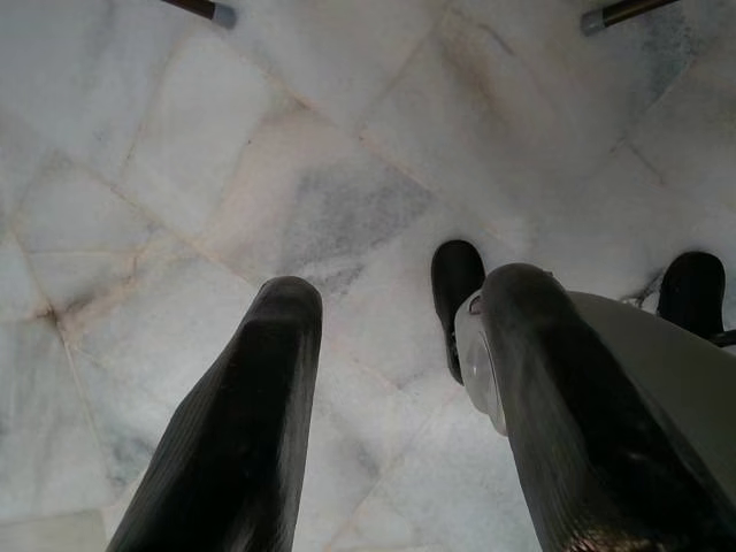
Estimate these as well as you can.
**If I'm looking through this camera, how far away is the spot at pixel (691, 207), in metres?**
0.597 metres

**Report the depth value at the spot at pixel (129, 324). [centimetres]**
68.9 centimetres

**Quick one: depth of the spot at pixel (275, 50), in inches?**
24.6 inches

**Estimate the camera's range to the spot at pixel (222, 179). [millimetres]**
649 millimetres

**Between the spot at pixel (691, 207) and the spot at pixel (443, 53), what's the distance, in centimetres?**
37.8 centimetres

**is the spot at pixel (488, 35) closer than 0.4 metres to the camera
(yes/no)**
No

